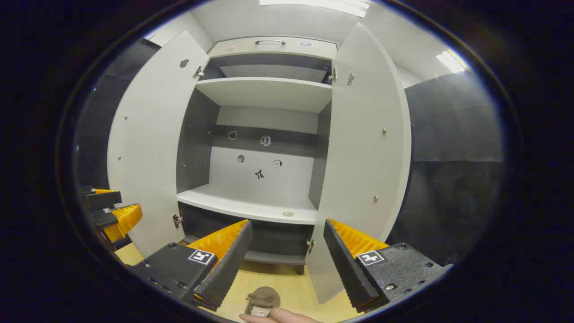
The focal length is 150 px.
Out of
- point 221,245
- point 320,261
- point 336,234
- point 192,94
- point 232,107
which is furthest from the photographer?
point 232,107

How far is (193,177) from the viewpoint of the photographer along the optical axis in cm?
48.6

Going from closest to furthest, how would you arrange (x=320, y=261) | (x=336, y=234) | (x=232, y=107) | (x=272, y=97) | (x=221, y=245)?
(x=221, y=245)
(x=336, y=234)
(x=320, y=261)
(x=272, y=97)
(x=232, y=107)

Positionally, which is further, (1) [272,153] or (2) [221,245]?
(1) [272,153]

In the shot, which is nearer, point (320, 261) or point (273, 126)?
point (320, 261)

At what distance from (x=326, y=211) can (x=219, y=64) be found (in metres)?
0.731

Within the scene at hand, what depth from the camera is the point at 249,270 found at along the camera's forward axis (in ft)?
1.292

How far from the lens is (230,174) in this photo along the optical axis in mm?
642

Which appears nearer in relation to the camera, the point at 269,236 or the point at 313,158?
the point at 269,236

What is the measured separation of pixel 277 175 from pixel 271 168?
0.048 metres

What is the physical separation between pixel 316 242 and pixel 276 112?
617 mm

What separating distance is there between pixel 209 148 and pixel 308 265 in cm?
67.8

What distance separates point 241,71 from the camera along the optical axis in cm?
49.6

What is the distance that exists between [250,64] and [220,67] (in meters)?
0.149

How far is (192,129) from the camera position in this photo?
43.4 centimetres

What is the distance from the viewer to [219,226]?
510 mm

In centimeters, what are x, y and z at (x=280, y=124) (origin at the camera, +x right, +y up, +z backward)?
(-4.4, 21.3, -64.0)

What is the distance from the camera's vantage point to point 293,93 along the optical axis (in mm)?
434

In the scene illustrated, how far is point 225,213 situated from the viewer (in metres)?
0.371

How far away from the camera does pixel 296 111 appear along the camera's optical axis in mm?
636

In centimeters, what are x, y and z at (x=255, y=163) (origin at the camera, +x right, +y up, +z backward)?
(-15.6, 0.6, -64.4)

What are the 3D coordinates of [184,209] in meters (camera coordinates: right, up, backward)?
(-0.390, -0.188, -0.404)

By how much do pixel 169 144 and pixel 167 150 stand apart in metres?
0.022
